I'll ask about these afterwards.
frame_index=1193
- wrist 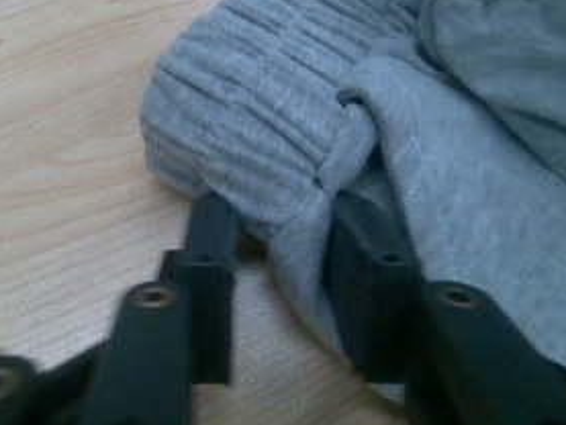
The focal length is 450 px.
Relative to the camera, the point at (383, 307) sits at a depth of 76 mm.
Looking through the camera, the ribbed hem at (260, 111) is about 94 mm away.
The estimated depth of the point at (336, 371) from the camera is 106 mm.
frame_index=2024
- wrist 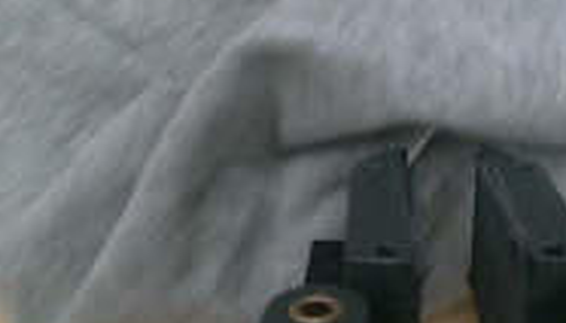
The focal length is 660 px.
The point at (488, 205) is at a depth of 93 mm.
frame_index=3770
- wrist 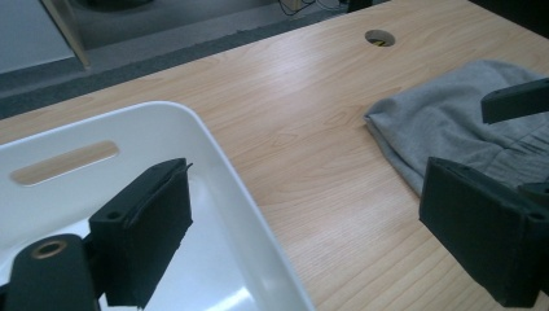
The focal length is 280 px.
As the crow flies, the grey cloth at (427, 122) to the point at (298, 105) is 146 mm.
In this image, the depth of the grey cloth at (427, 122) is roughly 298 mm.
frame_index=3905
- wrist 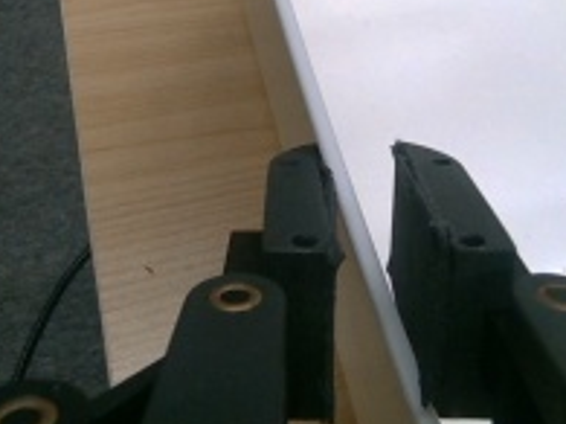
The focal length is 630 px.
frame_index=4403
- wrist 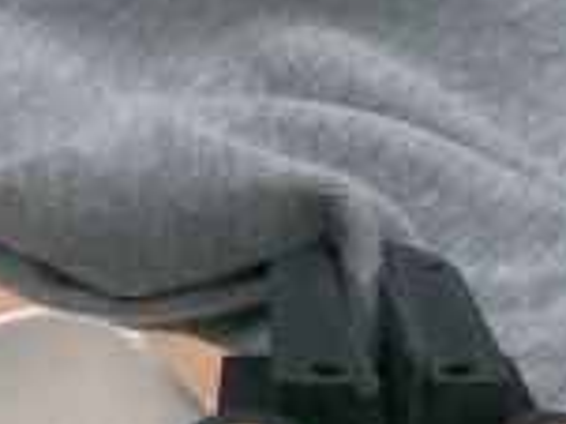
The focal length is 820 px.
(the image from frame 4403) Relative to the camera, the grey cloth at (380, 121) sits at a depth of 131 mm.
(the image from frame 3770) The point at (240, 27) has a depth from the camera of 1519 mm.
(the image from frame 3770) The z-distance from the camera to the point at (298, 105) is 351 mm.
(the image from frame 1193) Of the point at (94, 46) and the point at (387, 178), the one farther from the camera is the point at (94, 46).
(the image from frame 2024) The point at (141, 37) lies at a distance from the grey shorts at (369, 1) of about 48 mm.
